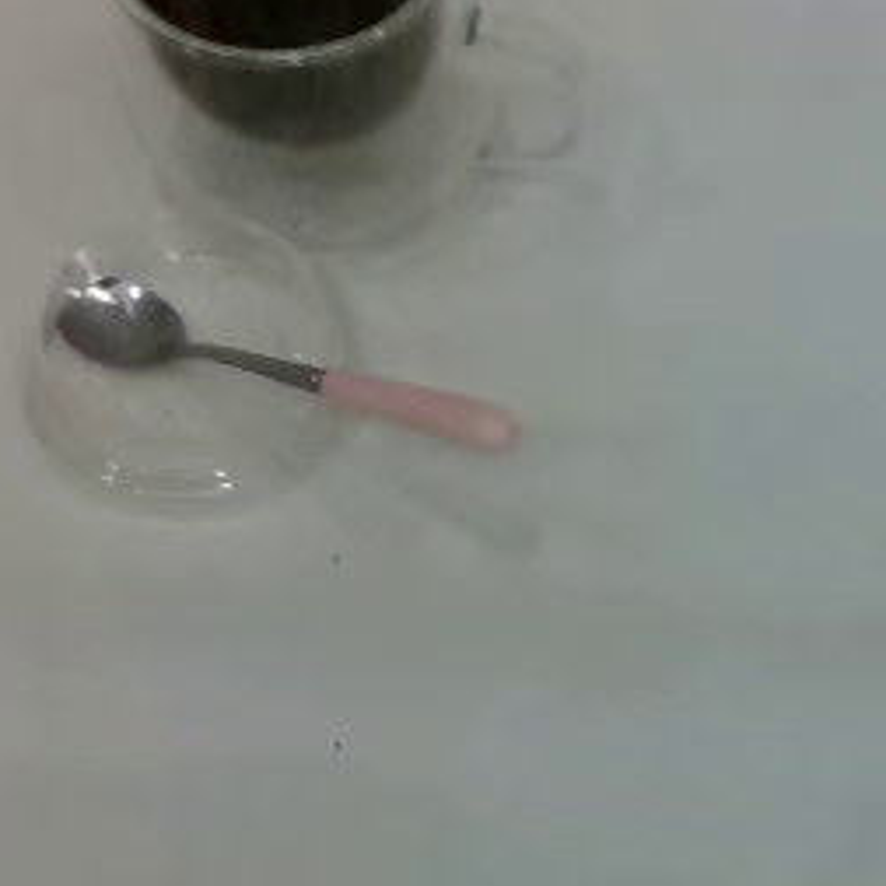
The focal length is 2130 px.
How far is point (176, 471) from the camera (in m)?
0.546
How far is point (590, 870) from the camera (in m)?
0.499
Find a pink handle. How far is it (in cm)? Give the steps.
Pixel: (450, 418)
Edge pixels: (320, 386), (520, 436)
Apparent size = sqrt((520 - 320)^2 + (436 - 386)^2) = 206 px
Actual size: about 5.4 cm
Distance from the camera = focal length * actual size / apparent size = 2130 * 5.4 / 206 = 55.8 cm
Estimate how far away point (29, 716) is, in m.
0.512
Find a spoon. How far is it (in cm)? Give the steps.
Pixel: (117, 323)
Edge pixels: (61, 304), (500, 451)
Apparent size = sqrt((500 - 61)^2 + (451 - 304)^2) = 463 px
Actual size: about 12.3 cm
Distance from the camera = focal length * actual size / apparent size = 2130 * 12.3 / 463 = 56.6 cm
